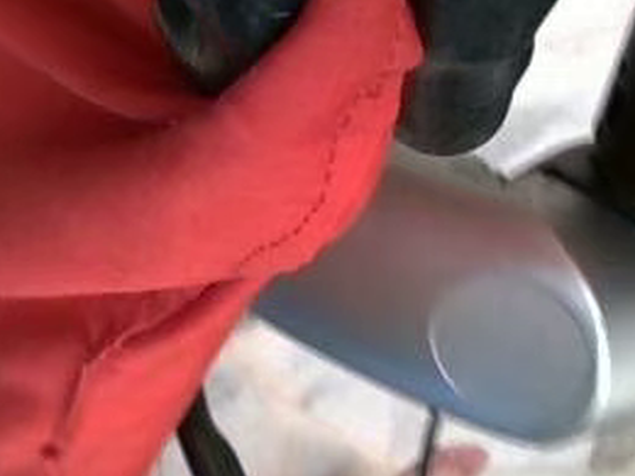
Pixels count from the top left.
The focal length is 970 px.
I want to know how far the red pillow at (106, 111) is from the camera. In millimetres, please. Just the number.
98
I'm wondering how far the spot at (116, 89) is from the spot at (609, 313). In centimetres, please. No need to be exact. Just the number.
22
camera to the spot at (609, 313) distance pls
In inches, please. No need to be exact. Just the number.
11
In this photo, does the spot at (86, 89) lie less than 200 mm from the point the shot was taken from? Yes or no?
yes
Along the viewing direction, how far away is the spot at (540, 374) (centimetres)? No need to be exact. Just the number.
30
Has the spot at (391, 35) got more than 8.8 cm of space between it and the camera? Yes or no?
no
